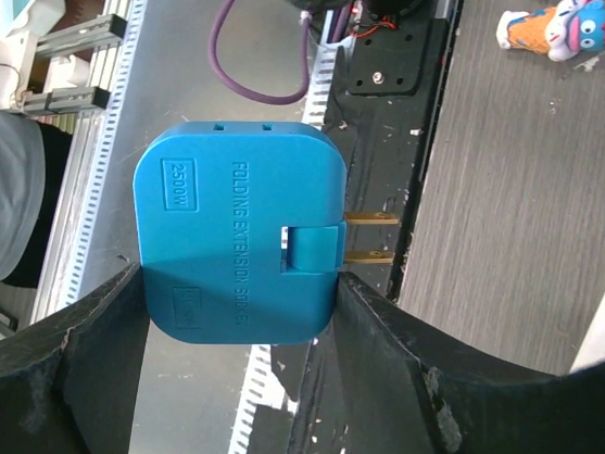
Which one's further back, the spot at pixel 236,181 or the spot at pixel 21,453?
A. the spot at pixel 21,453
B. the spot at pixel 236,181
B.
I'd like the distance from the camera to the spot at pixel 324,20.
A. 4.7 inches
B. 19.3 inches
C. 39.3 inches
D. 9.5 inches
B.
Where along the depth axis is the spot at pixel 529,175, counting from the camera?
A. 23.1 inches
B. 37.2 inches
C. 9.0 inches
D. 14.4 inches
D.
